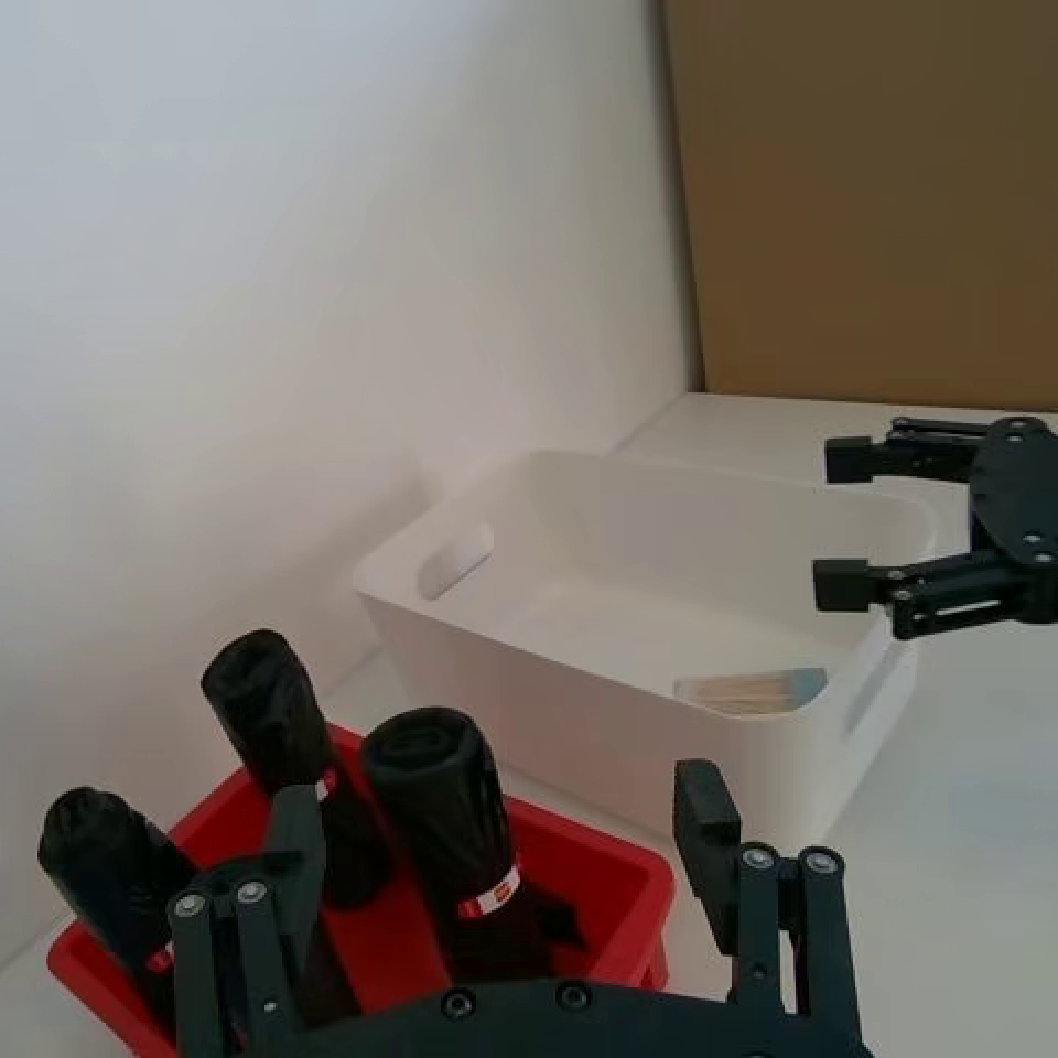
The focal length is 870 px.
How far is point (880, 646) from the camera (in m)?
0.405
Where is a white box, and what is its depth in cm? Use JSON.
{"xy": [549, 600], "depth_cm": 65.9}
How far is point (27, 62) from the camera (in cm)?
42.8
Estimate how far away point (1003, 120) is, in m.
0.646
